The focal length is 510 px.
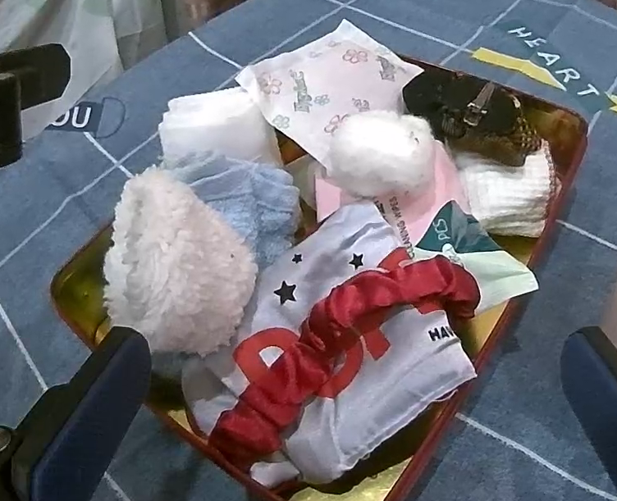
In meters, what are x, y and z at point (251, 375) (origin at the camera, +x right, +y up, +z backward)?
(-0.022, -0.047, -0.184)

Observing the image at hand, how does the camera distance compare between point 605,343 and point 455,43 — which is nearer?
point 605,343

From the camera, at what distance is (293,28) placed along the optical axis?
407mm

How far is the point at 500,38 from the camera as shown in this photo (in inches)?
14.54

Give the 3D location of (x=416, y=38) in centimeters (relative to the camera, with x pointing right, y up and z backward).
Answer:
(8.7, 17.3, -38.0)

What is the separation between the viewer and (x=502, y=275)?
0.18 meters

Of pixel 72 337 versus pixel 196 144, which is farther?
pixel 72 337

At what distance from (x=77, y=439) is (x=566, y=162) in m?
0.24

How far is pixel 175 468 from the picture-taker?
0.670ft

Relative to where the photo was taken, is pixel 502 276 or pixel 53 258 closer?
pixel 502 276

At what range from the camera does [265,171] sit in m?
0.24

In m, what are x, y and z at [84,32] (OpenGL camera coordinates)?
(-0.345, 0.314, -0.655)

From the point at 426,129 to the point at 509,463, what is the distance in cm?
14.2

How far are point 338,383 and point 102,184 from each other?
8.99 inches

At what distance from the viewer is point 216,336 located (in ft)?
0.60

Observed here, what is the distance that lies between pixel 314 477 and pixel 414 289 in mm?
79

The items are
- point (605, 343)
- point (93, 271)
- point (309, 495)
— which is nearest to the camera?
point (605, 343)

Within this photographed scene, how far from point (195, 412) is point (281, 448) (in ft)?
0.12

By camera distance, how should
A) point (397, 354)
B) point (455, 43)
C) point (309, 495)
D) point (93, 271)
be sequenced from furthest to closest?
point (455, 43), point (93, 271), point (309, 495), point (397, 354)

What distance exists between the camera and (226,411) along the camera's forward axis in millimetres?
174

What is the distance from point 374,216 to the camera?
196 millimetres

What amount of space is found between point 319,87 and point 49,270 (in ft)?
0.64

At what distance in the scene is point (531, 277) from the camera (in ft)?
0.58
